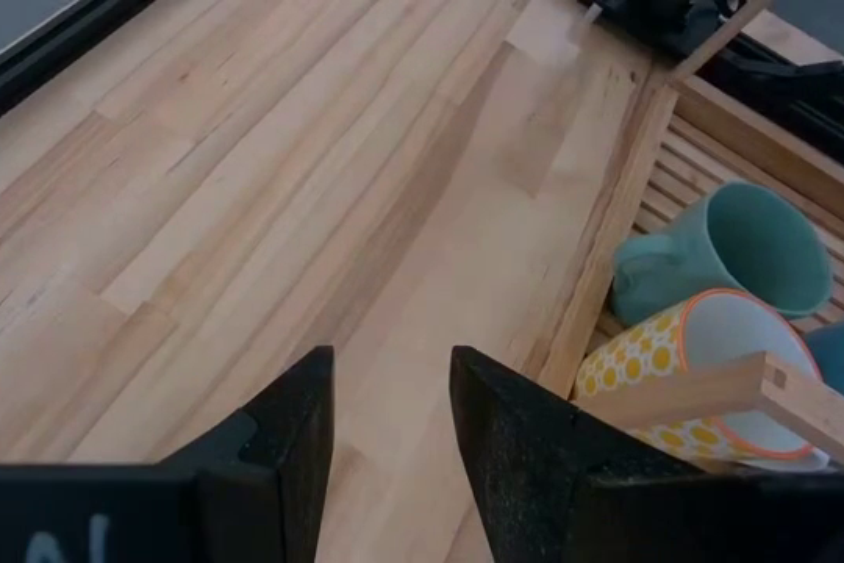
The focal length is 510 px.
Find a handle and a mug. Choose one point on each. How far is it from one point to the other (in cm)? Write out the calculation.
Handle: at (644, 249), depth ≈ 30.6 cm
Mug: at (738, 243), depth ≈ 34.3 cm
Gap in the image plane ≈ 8.7 cm
Depth gap = 34.3 - 30.6 = 3.7 cm
Straight-line distance = √(gap in the image plane² + depth gap²) = √(8.7² + 3.7²) = 9.5 cm
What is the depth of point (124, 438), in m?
0.275
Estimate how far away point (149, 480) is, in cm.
3.4
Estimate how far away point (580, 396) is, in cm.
32.2
